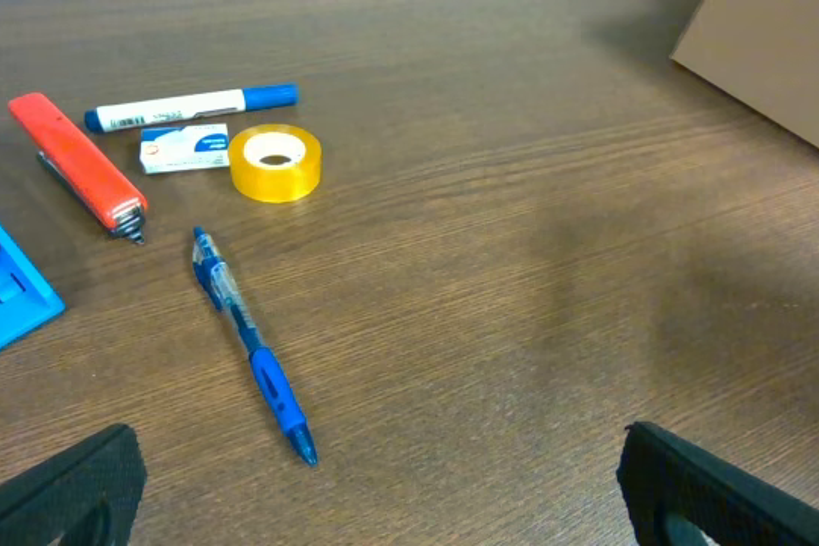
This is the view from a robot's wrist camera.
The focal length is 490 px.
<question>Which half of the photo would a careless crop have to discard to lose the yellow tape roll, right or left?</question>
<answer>Left</answer>
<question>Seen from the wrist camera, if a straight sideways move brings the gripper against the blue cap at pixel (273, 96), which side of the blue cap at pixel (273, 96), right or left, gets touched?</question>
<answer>Right</answer>
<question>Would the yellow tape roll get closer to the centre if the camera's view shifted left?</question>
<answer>Yes</answer>
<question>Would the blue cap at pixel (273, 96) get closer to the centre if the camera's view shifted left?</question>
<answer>Yes</answer>
